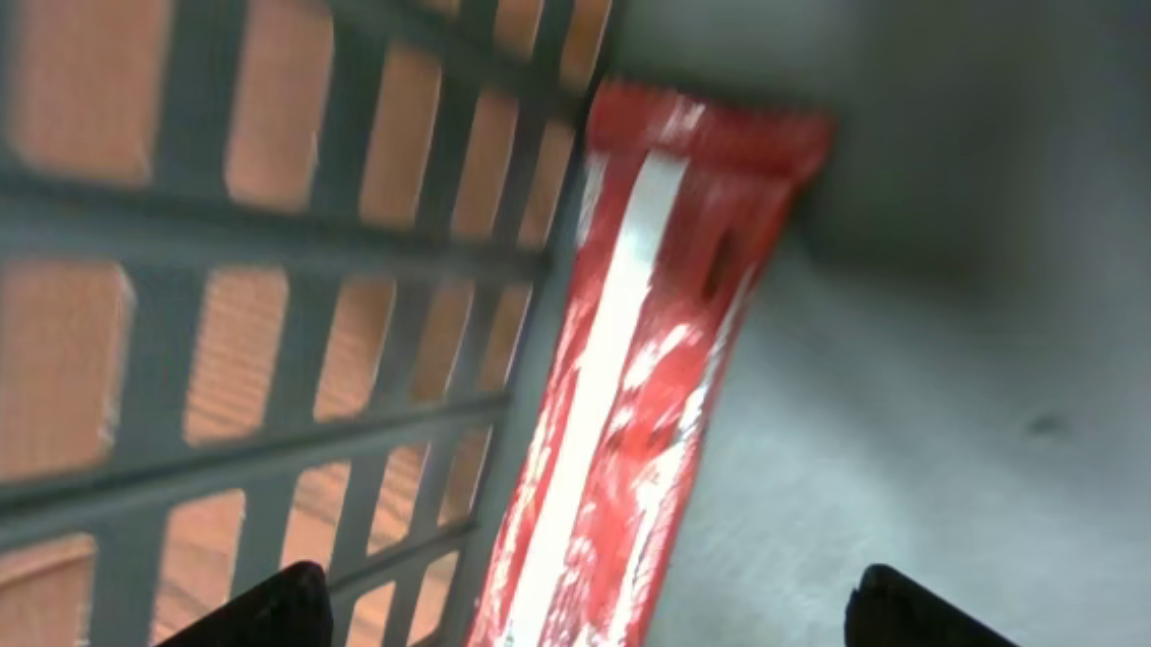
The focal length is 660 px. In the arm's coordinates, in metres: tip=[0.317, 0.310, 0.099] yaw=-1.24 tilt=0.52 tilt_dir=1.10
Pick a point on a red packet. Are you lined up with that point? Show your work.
Red packet: at (704, 165)
Where the gripper would land: (689, 483)
Error right in the image ≈ 0.003 m
Error up in the image ≈ 0.075 m
Image right, in the arm's axes = (cos(yaw), sin(yaw)) = (cos(-1.24), sin(-1.24)) = (0.325, -0.946)
Image up, in the arm's axes = (-sin(yaw), cos(yaw)) = (0.946, 0.325)
Move = error right * image right + error up * image up = 0.003 * (0.325, -0.946) + 0.075 * (0.946, 0.325) = (0.072, 0.022) m
New position = tip + move = (0.317, 0.310) + (0.072, 0.022) = (0.389, 0.332) m
Length of the move = sqrt(0.072^2 + 0.022^2) = 0.075 m
Lined up (within 0.02 m)? 0.075 >= 0.02, so no
